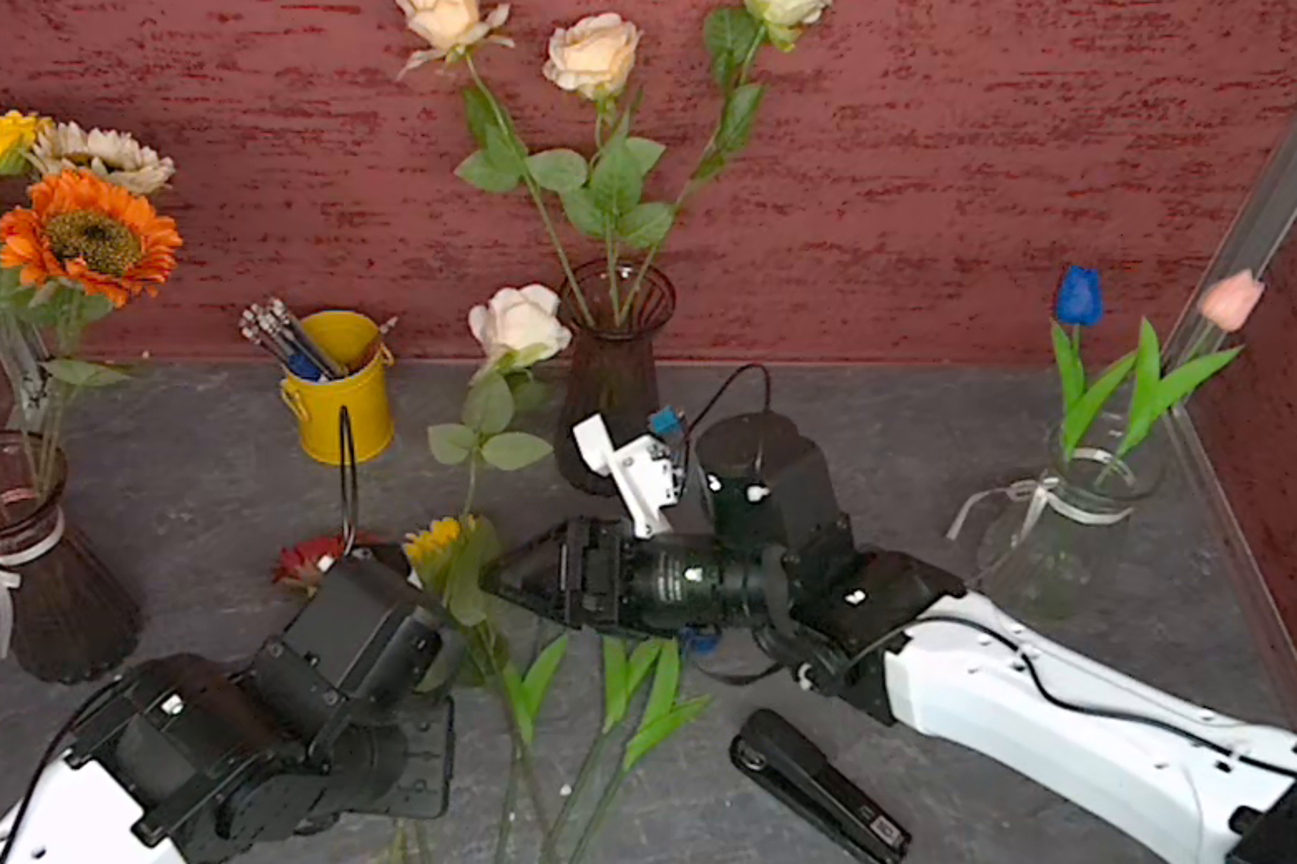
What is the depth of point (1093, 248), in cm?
116.0
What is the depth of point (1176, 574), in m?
1.08
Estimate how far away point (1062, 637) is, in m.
1.04
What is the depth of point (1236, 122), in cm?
105.3
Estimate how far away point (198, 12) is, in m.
0.97
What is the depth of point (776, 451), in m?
0.64
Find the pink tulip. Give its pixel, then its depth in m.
(1161, 382), 0.920 m
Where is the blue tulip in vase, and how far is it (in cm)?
(1078, 289), 88.3 cm
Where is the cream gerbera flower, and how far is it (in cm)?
(65, 145), 79.8 cm
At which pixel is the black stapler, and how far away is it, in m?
(768, 748), 0.919 m
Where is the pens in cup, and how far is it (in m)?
(269, 323), 1.024 m
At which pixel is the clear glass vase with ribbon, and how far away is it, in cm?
(1060, 510), 95.4 cm
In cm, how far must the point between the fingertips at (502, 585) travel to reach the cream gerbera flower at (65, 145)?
41.2
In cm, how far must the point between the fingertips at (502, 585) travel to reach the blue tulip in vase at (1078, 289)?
47.8
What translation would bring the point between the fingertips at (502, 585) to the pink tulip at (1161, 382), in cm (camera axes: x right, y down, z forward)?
49.9, -14.3, 13.7
